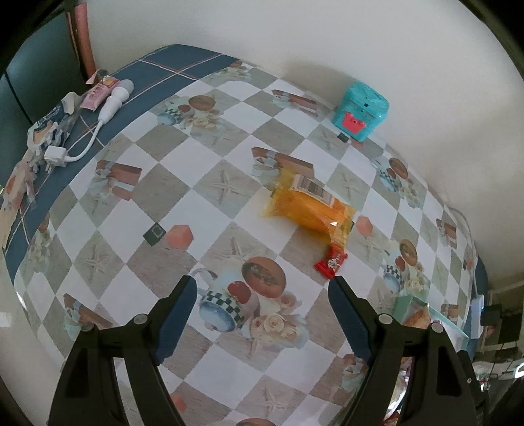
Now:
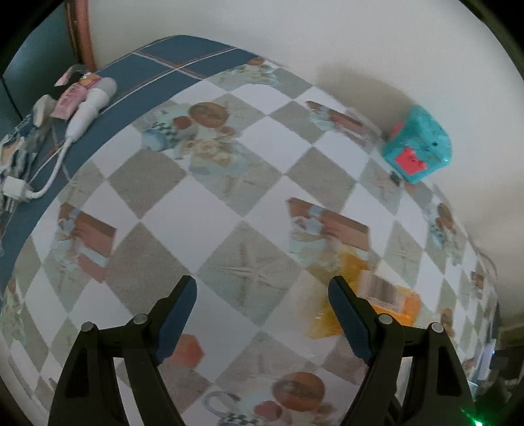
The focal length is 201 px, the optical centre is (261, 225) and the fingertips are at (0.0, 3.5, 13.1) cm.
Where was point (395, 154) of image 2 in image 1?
[340, 119]
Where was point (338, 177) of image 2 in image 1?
[290, 135]
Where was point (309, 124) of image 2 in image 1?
[272, 104]
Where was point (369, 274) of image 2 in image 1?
[301, 177]
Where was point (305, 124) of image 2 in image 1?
[269, 104]
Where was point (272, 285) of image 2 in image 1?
[240, 193]
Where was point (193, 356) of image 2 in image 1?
[186, 240]
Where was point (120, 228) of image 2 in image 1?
[144, 168]
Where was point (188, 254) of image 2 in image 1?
[189, 177]
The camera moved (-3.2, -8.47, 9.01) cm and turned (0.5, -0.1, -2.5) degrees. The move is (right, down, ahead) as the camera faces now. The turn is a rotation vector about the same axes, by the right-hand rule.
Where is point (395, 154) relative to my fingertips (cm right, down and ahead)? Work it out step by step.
In image 1: (340, 119)
Lens distortion: too large to triangulate
Estimated depth ~ 21.7 cm
Right of the camera ~ 18.3 cm
Down from the camera ~ -9.6 cm
From the fingertips = (right, down, depth) - fingertips = (18.3, -9.6, 21.7) - (0.0, 3.5, 13.1) = (18.3, -13.1, 8.6) cm
Between the fingers? no
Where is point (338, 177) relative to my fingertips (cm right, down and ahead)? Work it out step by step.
In image 1: (290, 135)
Lens distortion: small
With the camera's turn undone = (290, 135) rotated by (-0.5, 0.1, 2.5) degrees = (294, 138)
Disparity in x = 294 - 338 = -44 px
Pixels from centre = 294 - 261 = 33 px
Depth = (focal length * move right - pixels from centre * move ahead) / disparity = (201 * (-3.2) - 33 * 9.01) / (-44) = (-643.2 - 297.33) / (-44) = -940.53 / (-44) = 21.4 cm
Right of the camera ~ 8.8 cm
Down from the camera ~ -5.5 cm
From the fingertips = (right, down, depth) - fingertips = (8.8, -5.5, 21.4) - (0.0, 3.5, 13.1) = (8.8, -9.0, 8.3) cm
Between the fingers? no
